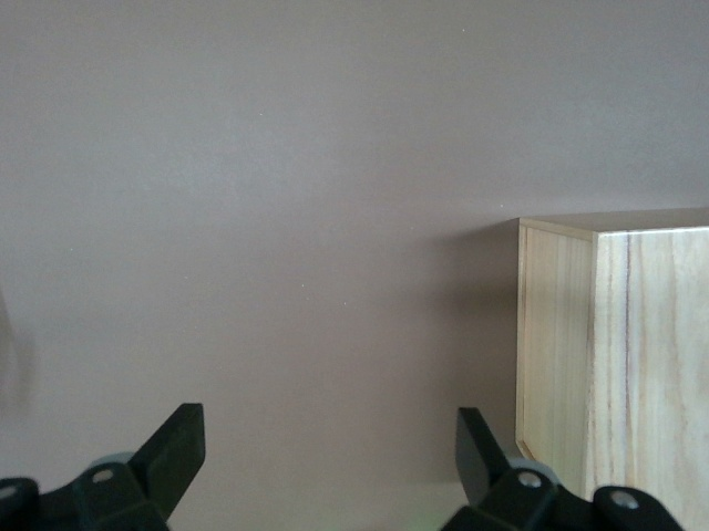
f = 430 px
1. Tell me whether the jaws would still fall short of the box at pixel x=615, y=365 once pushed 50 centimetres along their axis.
no
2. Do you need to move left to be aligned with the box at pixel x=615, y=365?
no
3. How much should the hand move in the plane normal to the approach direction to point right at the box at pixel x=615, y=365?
25.9 centimetres to the right, then 5.2 centimetres down
